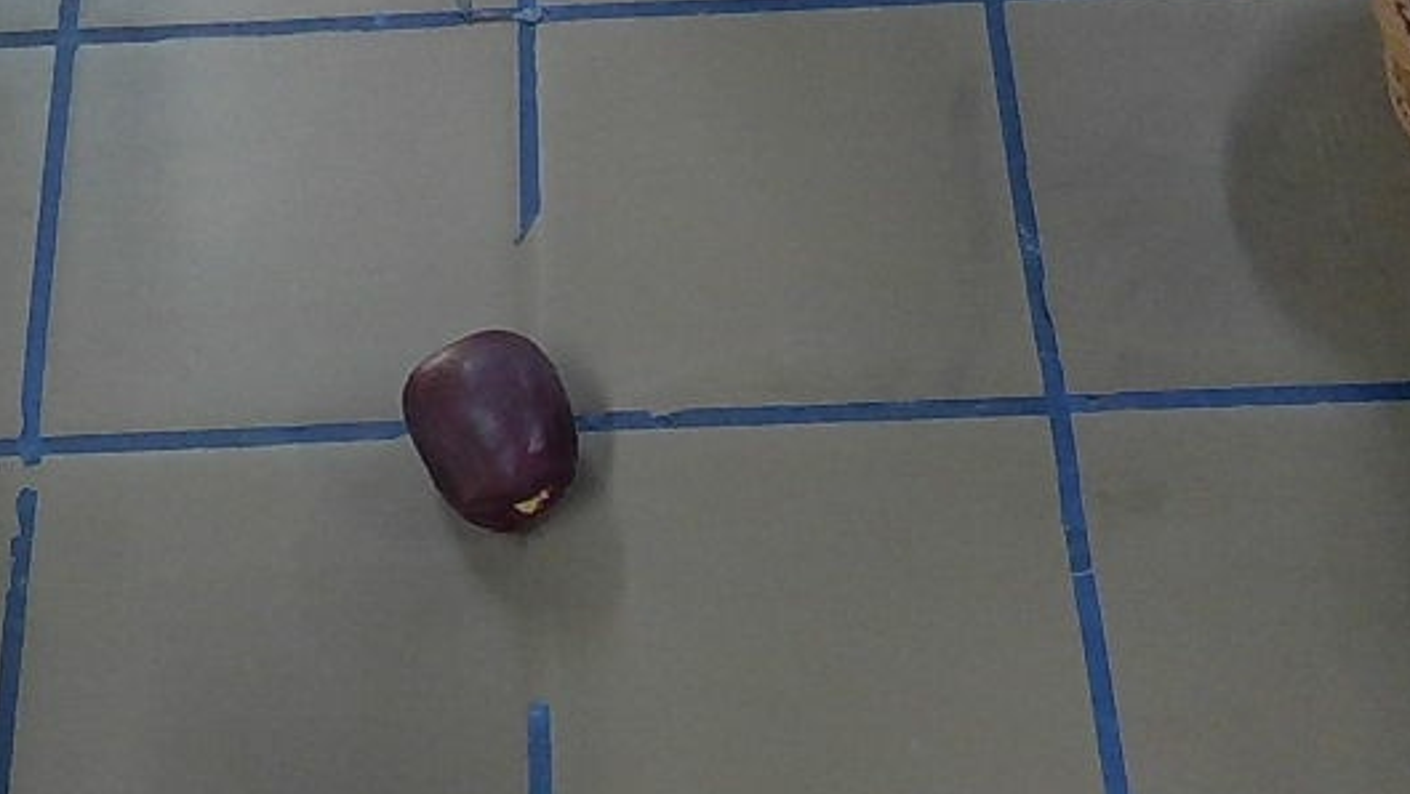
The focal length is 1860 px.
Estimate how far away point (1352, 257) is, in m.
0.899
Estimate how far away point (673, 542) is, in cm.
85.8
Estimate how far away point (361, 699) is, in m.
0.833
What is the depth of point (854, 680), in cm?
82.8
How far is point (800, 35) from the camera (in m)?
0.964
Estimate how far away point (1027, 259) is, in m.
0.905
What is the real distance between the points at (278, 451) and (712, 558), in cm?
21.1
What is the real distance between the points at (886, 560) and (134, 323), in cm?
37.9
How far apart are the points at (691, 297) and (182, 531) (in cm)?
26.9
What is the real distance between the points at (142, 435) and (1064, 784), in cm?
45.1
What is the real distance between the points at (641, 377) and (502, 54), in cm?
20.3
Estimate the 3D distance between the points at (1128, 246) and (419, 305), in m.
0.347
